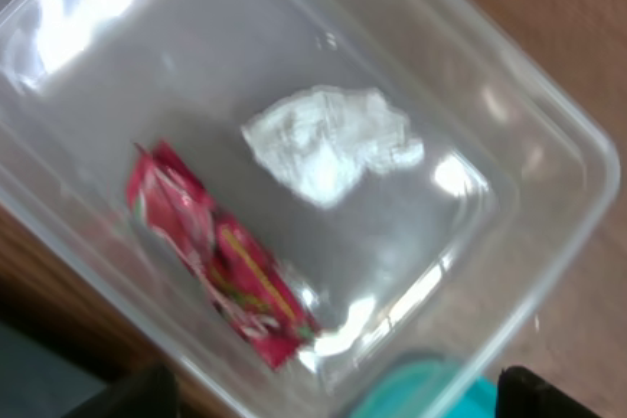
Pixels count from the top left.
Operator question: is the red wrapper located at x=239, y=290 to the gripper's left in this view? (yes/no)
yes

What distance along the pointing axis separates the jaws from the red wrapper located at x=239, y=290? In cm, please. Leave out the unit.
12.1

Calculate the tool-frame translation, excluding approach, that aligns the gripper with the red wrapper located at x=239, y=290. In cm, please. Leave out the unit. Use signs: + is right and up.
-4.8, -6.1

